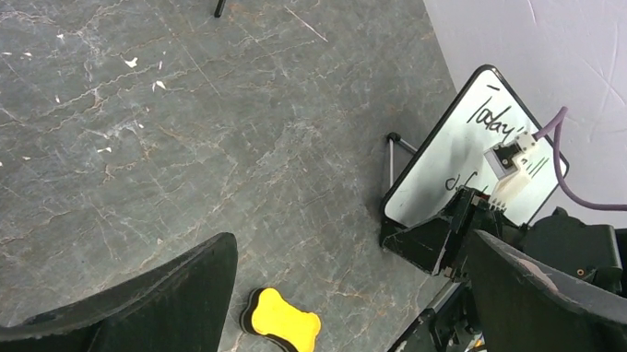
Question: How far does the TCP still need to travel forward to reach the level of the whiteboard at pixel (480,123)? Reply in plain English.
Answer: The approach-axis offset between the TCP and the whiteboard is 27.7 centimeters.

Question: In which lateral direction, left or right, does the whiteboard sit relative to the gripper? Reply in plain English.
Answer: To reach the whiteboard, the hand has to go right.

